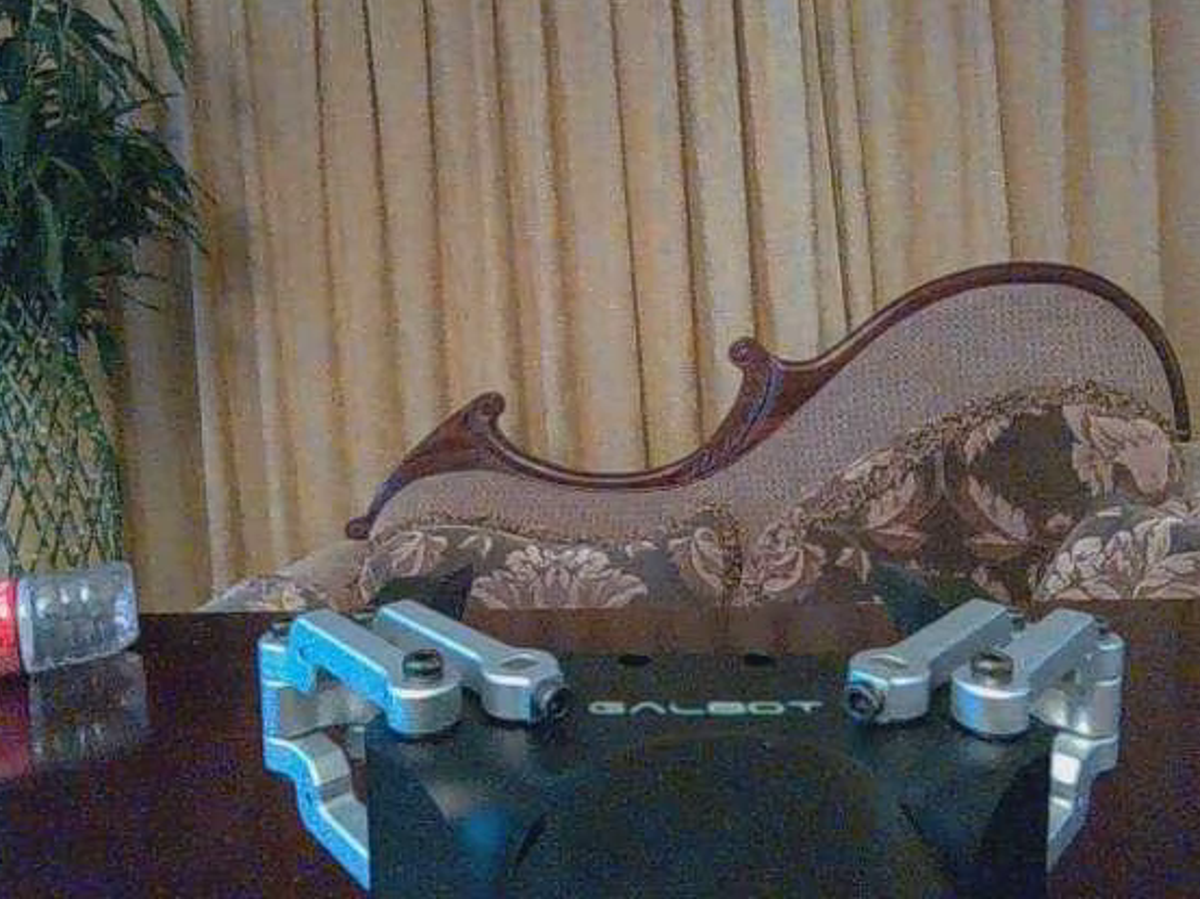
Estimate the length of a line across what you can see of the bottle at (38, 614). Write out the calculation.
Actual span ≈ 5.8 cm
Opposite edges: (33, 576), (47, 669)
Apparent span = √((47 − 33)² + (669 − 576)²) = 94 px
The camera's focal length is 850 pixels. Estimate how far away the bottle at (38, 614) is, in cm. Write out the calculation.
Distance = focal length × actual span / apparent span = 850 × 5.8 / 94 = 52.4 cm
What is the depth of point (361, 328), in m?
2.442
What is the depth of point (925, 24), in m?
2.149
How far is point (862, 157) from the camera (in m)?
2.175
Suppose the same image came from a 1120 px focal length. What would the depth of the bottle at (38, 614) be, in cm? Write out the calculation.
Distance = focal length × actual span / apparent span = 1120 × 5.8 / 94 = 69.1 cm
